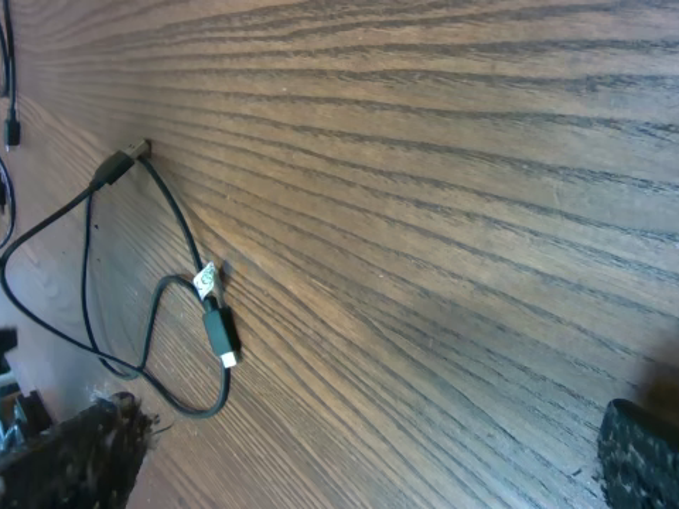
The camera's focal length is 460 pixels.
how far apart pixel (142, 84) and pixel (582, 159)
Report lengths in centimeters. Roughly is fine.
24 centimeters
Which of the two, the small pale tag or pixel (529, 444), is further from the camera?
the small pale tag
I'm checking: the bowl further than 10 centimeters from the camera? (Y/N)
no bowl in this image
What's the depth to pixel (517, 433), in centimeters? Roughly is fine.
12 centimeters
